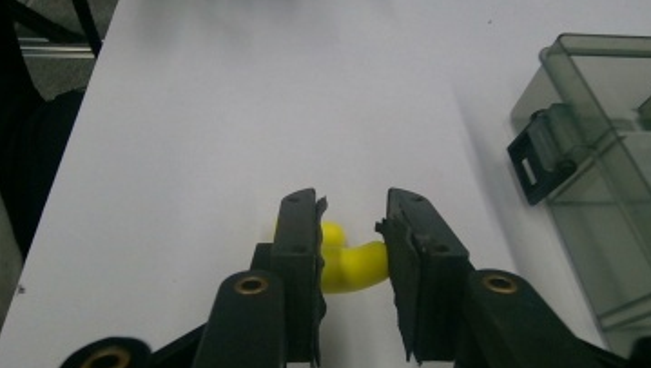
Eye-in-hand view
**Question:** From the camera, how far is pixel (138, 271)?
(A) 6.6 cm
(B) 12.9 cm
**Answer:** (B)

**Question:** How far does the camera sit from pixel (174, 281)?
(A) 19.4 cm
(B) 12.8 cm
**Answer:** (B)

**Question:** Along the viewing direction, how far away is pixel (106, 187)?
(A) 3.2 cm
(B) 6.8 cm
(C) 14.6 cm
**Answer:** (C)

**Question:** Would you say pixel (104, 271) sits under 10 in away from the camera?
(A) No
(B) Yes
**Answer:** (B)

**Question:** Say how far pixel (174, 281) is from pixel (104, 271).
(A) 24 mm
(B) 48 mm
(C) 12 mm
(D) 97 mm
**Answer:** (A)

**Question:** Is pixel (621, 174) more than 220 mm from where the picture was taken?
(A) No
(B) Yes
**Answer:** (A)

